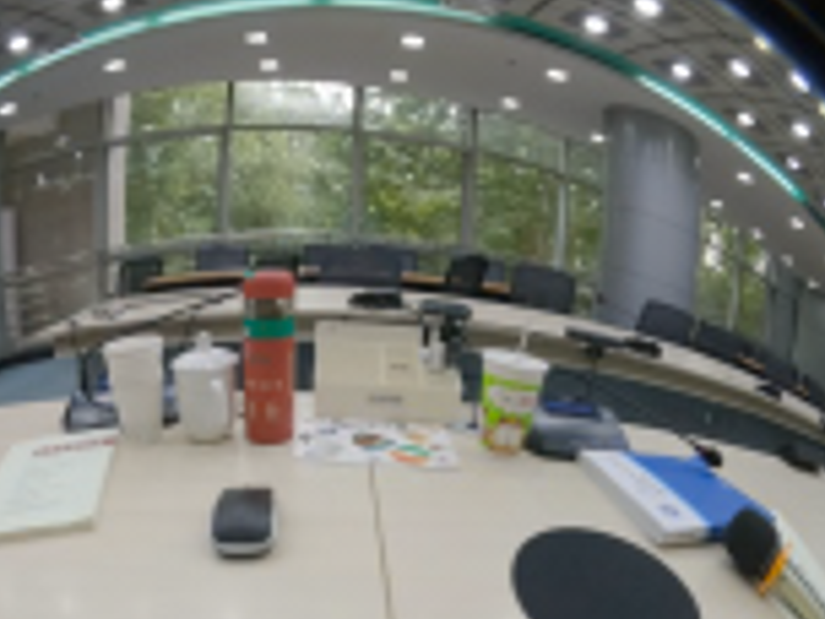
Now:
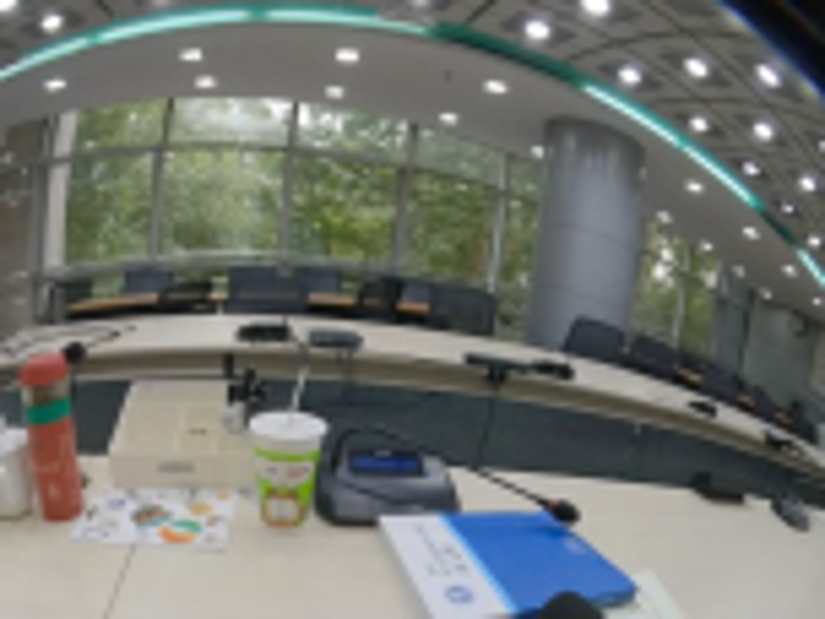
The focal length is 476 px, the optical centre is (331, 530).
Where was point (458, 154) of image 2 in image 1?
[514, 138]
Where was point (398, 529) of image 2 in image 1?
[600, 460]
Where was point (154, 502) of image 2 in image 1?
[369, 430]
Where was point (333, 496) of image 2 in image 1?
[540, 431]
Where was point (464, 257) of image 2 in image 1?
[521, 241]
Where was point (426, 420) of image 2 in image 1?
hidden
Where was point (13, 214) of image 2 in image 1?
[68, 198]
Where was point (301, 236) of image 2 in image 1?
[371, 216]
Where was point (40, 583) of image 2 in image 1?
[281, 497]
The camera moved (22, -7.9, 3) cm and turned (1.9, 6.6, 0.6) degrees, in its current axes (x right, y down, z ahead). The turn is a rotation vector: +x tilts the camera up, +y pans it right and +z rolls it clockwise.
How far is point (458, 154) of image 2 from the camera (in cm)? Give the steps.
Same point in image 1: (514, 138)
Lens distortion: too large to triangulate
Depth ≈ 407.1 cm
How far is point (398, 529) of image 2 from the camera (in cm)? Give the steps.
Same point in image 1: (600, 460)
Lens distortion: too large to triangulate
Depth ≈ 59.3 cm
